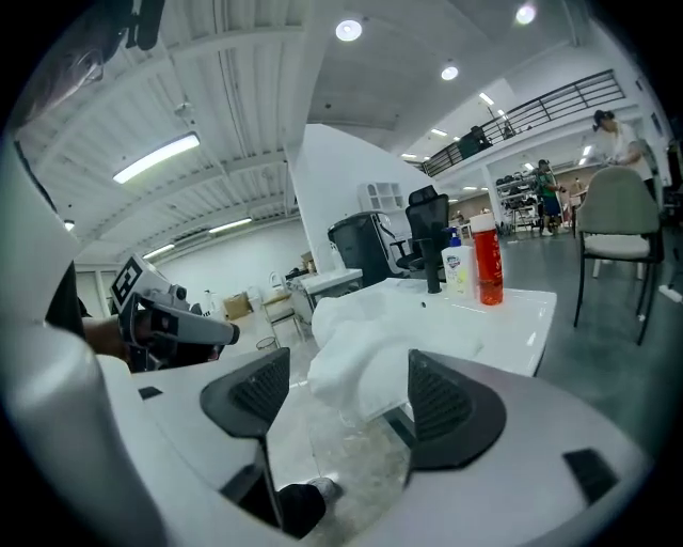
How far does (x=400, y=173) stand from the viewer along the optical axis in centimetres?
346.0

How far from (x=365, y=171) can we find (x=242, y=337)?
13.699 feet

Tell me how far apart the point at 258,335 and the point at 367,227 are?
2.60m

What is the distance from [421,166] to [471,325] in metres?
7.61

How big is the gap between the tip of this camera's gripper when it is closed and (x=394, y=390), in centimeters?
15.4

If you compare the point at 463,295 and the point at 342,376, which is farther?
the point at 463,295

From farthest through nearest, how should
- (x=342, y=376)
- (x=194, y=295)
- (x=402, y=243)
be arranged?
1. (x=194, y=295)
2. (x=402, y=243)
3. (x=342, y=376)

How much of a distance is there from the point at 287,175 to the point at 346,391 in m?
3.44

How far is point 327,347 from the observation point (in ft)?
1.01

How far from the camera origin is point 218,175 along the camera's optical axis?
6.189 ft

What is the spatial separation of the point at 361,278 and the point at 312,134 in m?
3.20

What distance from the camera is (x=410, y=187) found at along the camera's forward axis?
3530mm

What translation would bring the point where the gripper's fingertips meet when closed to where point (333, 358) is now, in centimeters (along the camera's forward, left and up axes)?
(16.4, 1.3, -10.3)

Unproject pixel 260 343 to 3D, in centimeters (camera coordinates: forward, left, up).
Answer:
(162.4, 95.0, -81.3)

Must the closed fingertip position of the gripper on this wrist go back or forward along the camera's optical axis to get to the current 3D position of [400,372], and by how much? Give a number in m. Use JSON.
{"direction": "forward", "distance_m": 0.094}

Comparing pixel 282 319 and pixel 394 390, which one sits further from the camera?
pixel 282 319

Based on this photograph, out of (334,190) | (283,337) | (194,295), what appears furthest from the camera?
(194,295)

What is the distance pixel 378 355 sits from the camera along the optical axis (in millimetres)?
237

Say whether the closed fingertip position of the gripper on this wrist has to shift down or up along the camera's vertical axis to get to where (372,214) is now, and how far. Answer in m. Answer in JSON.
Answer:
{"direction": "up", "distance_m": 0.727}

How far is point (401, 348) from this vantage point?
239 mm

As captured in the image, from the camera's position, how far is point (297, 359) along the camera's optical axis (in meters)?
1.65

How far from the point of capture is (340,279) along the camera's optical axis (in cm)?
129.8

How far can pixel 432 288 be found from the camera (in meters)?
0.50

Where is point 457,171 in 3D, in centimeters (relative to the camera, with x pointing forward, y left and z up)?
(446.6, -401.5, 358.0)

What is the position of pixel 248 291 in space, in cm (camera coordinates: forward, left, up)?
(449.7, 295.9, -58.5)

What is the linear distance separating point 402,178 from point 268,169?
9.861 feet

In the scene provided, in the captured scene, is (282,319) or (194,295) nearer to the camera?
(282,319)
